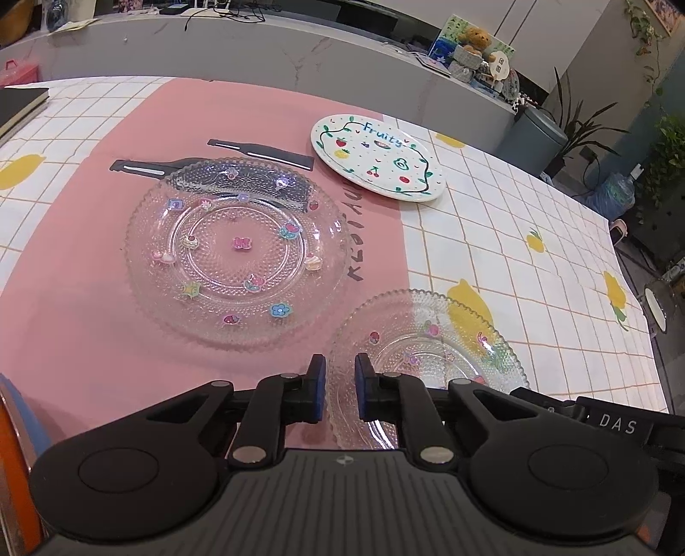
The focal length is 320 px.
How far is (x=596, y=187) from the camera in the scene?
1.718 m

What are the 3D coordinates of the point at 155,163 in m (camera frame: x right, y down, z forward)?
(-0.157, -0.102, 0.219)

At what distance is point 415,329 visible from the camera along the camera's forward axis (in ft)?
0.684

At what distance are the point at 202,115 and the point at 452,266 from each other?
0.287m

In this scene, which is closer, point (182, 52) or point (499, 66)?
point (182, 52)

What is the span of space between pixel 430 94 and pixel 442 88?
0.064 meters

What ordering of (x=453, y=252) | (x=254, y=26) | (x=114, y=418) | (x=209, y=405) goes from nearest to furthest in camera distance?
(x=209, y=405)
(x=114, y=418)
(x=453, y=252)
(x=254, y=26)

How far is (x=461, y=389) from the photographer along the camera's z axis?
0.298ft

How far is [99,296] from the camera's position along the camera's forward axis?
0.150 metres

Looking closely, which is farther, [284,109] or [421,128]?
[421,128]

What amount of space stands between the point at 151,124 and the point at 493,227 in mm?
374

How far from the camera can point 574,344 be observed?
265 mm

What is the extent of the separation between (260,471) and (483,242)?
0.972 ft

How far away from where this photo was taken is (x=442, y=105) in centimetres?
121.4

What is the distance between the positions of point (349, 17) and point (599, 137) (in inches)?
64.12

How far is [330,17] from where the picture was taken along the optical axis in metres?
1.107

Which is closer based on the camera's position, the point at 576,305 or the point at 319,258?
the point at 319,258

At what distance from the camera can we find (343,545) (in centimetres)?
3.7

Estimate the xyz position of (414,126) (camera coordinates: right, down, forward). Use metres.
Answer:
(0.098, -0.220, 0.396)

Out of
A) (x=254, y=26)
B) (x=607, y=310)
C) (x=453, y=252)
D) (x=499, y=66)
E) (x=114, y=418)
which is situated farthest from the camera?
(x=499, y=66)

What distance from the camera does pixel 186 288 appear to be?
174 mm

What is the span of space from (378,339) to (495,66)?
160.5 cm

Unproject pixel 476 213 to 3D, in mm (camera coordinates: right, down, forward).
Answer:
(145, -78, 321)
